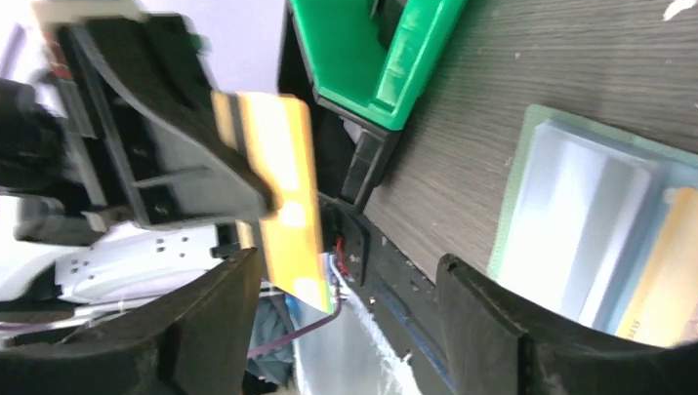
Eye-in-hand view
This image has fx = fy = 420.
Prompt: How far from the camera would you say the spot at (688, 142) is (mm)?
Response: Approx. 148 mm

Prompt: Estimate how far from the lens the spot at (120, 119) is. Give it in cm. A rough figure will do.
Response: Approx. 20 cm

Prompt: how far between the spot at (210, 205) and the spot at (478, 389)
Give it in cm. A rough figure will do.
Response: Approx. 14 cm

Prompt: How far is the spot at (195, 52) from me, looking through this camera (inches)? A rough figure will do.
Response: Approx. 8 in

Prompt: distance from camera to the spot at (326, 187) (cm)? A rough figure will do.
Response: Approx. 42 cm

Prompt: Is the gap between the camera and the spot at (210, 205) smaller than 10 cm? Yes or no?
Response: No

